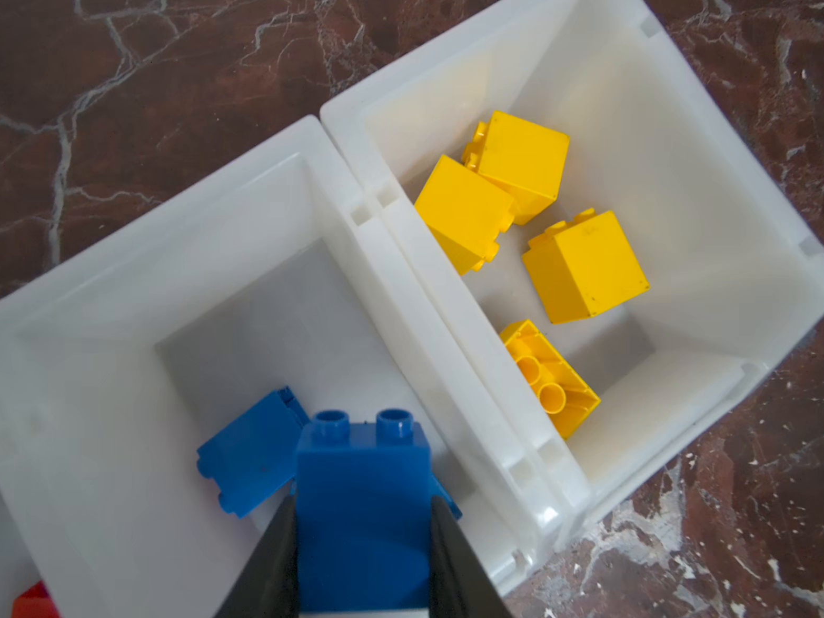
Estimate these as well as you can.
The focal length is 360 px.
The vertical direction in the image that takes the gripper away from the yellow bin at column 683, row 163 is down.
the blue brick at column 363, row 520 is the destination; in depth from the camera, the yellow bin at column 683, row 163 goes closer
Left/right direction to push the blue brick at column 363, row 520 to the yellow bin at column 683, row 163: right.
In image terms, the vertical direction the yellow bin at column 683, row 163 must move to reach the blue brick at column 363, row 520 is down.
